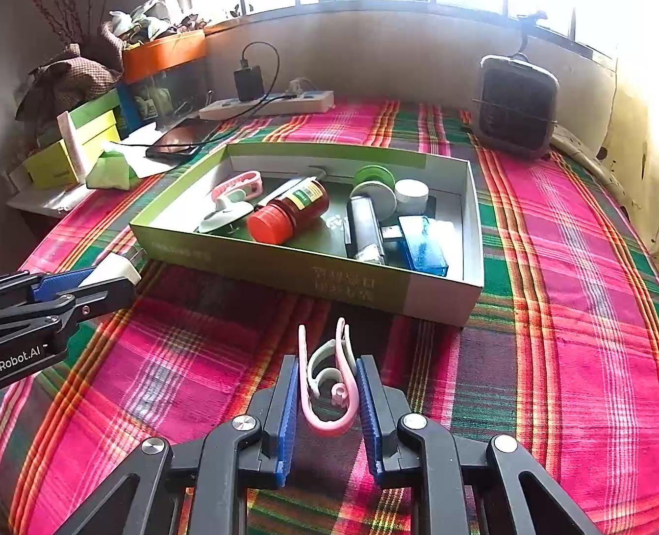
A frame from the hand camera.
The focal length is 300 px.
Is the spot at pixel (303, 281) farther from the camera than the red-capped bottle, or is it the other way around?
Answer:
the red-capped bottle
